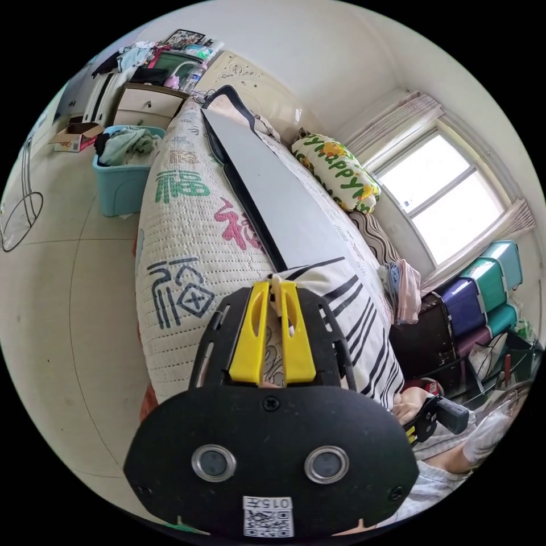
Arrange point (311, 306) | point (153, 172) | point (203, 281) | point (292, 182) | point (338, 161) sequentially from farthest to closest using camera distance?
point (338, 161), point (292, 182), point (153, 172), point (203, 281), point (311, 306)

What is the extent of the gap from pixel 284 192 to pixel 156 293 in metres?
0.415

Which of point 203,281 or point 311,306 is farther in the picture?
point 203,281

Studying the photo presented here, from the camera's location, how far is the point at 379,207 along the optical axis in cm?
154.7

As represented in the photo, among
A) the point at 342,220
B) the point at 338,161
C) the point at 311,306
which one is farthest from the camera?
the point at 338,161

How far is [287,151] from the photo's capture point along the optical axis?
132.4 centimetres

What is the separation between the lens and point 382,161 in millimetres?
1497

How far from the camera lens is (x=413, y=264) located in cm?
134.6

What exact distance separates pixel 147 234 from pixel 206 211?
0.297 feet

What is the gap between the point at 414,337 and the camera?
0.909m

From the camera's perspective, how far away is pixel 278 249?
0.250 meters

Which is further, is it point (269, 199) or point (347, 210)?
point (347, 210)

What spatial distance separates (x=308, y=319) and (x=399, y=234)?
6.588ft

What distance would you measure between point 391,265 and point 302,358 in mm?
1146

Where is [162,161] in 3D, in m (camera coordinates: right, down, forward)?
(-0.233, -0.238, 0.224)

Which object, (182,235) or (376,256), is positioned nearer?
(182,235)

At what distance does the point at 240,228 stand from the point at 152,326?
18.1 cm

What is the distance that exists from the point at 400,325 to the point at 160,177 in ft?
4.540

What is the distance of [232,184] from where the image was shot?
29.0cm

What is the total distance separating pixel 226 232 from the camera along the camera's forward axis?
0.211 m

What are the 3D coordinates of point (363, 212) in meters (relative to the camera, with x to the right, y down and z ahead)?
(0.885, -0.661, 1.407)

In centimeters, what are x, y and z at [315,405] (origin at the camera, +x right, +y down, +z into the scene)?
(1.4, 4.4, 4.4)

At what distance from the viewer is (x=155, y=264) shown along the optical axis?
145mm
